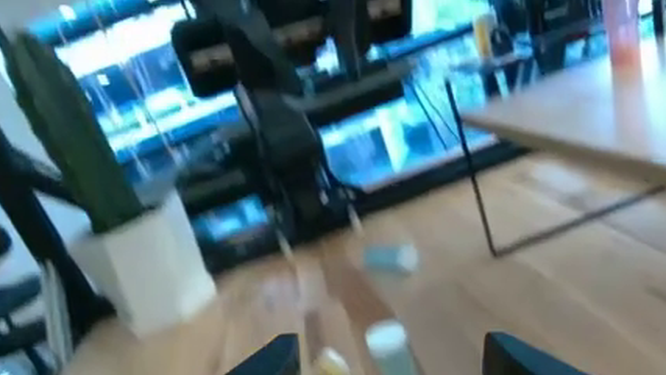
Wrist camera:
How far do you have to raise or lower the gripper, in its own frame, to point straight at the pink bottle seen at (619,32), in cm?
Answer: up by 9
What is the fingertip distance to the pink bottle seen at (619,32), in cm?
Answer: 41
